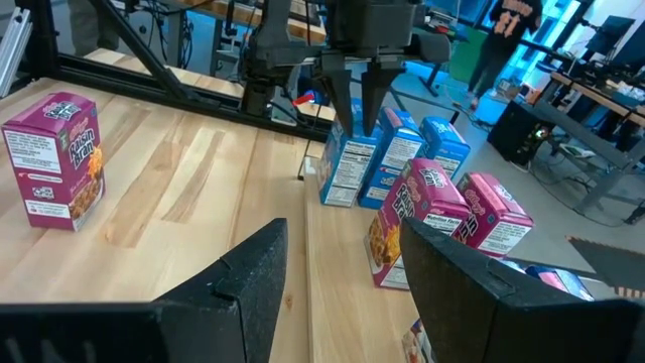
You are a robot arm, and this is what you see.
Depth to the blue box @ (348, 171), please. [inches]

I'd estimate 16.1 inches.

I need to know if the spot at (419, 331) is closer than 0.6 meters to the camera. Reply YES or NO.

YES

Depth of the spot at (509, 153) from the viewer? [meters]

Around 3.069 meters.

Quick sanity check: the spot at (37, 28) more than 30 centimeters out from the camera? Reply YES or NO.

YES

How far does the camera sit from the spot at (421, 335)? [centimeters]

Estimated at 27.6 centimeters.

